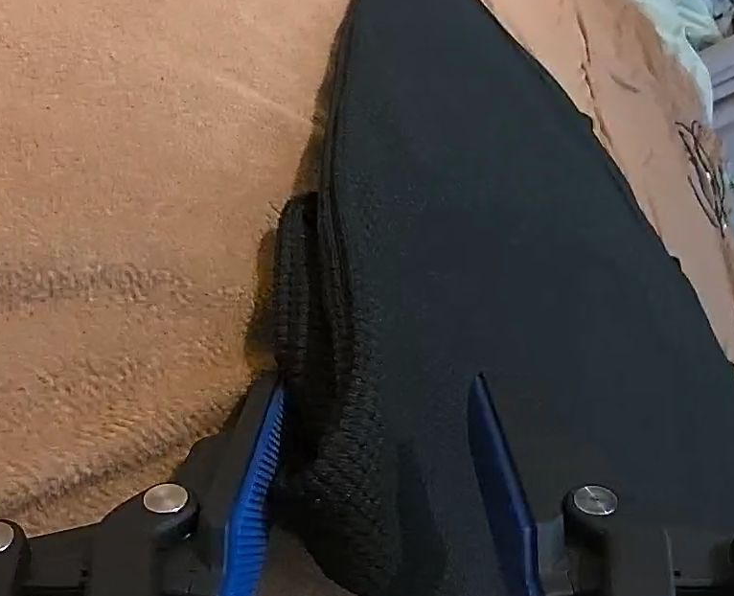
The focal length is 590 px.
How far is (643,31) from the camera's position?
90.8cm

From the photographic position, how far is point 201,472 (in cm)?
8.9

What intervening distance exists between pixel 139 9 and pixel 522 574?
15.8 cm

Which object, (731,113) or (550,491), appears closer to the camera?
(550,491)

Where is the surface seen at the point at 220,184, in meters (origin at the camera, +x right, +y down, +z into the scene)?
(-0.038, -0.029, 0.148)

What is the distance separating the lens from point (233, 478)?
8.8 centimetres

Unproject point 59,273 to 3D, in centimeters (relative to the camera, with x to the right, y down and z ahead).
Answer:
(-6.2, -0.4, 10.9)

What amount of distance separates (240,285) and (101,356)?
1.70 inches

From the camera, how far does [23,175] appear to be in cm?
10.6

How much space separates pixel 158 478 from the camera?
0.11m

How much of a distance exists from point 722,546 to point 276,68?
0.573ft

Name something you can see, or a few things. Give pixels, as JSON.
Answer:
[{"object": "black garment", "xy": [515, 239]}]

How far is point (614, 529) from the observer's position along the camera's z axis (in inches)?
2.82

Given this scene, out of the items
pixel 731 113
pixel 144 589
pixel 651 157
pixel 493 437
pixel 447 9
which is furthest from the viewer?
pixel 731 113

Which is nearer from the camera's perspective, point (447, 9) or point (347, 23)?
point (347, 23)

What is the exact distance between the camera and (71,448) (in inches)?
3.99

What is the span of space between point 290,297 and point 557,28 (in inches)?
19.65

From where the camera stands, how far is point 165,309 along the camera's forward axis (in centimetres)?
12.6
